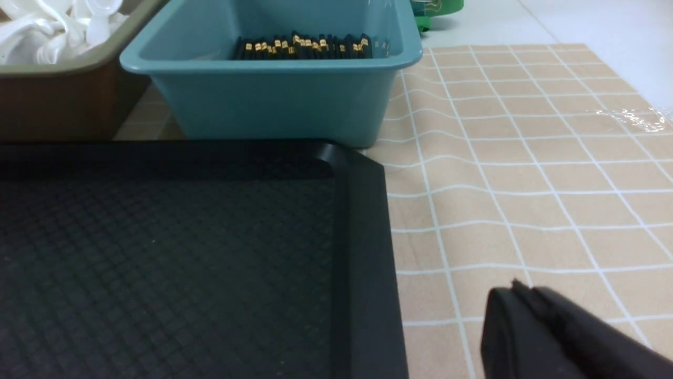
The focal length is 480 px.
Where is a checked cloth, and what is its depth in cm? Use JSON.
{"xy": [526, 173], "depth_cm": 39.1}
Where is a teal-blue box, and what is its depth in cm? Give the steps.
Location: (273, 100)
Opposite edges: (141, 74), (396, 74)
Span in pixels = 396 − 141 = 255 px
Real span ≈ 18.8 cm
Depth = focal length × real span / span in pixels = 480 × 18.8 / 255 = 35.4 cm
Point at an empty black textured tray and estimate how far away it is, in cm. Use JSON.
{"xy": [157, 253], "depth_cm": 32.5}
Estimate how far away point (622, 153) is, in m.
0.411
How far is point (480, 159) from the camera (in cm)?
40.8
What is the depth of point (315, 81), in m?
0.361
